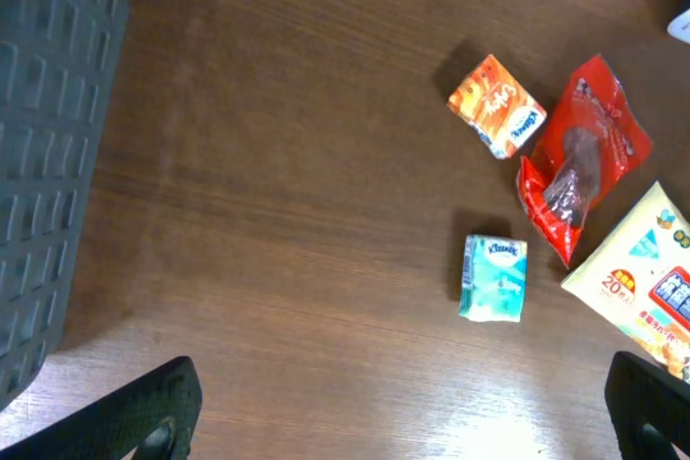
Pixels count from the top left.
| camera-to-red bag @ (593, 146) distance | 14.5 inches |
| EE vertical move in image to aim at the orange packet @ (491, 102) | Up |
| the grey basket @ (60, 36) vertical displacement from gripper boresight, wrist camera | 2.7 inches up |
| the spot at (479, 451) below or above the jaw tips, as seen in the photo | Below |
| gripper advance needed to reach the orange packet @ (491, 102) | 11.5 inches |
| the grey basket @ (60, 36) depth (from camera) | 9.3 inches |
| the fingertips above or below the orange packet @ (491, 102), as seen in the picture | Below |
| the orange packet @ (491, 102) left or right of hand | Right |
